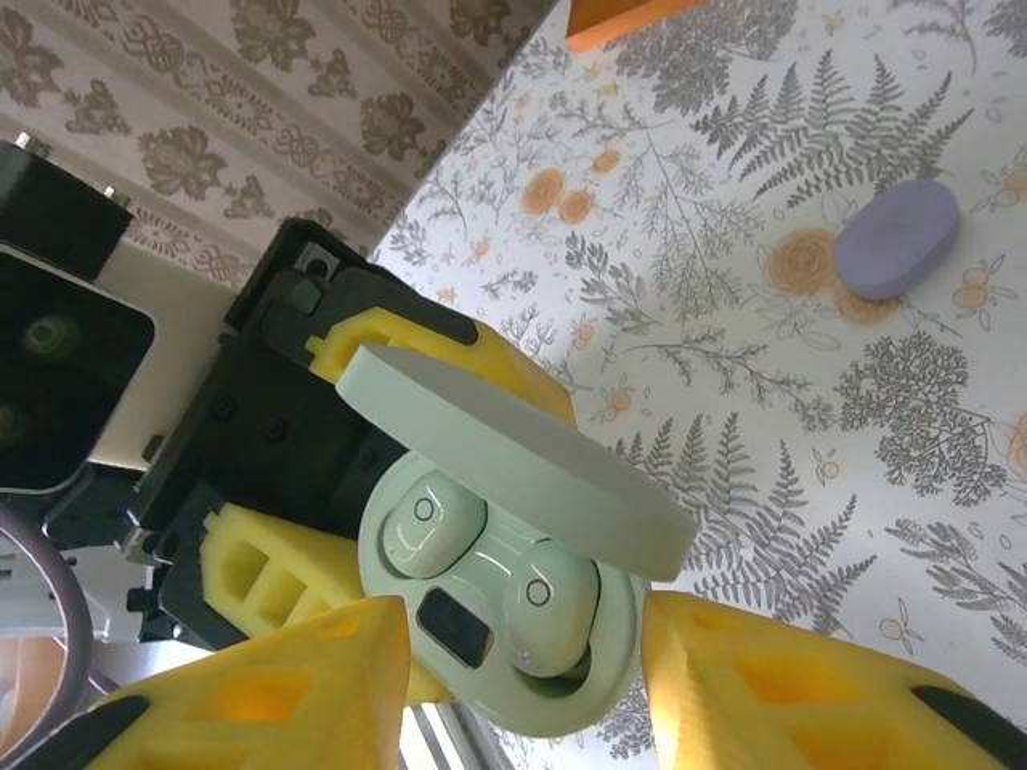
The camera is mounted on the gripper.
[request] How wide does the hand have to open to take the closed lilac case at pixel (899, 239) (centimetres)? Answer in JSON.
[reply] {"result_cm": 4.4}
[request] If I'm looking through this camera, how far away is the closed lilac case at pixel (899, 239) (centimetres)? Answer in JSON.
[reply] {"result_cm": 29.3}
